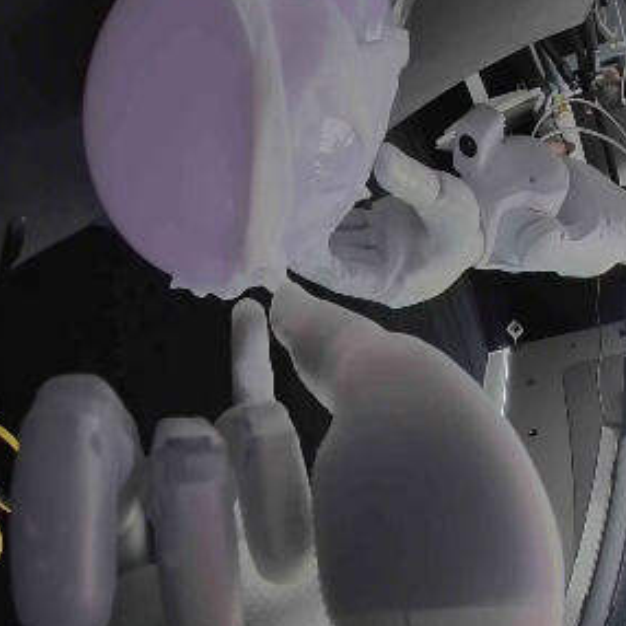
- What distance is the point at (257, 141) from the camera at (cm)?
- 10.5 centimetres
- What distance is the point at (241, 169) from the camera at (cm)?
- 11.3 centimetres
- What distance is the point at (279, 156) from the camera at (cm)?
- 11.4 centimetres
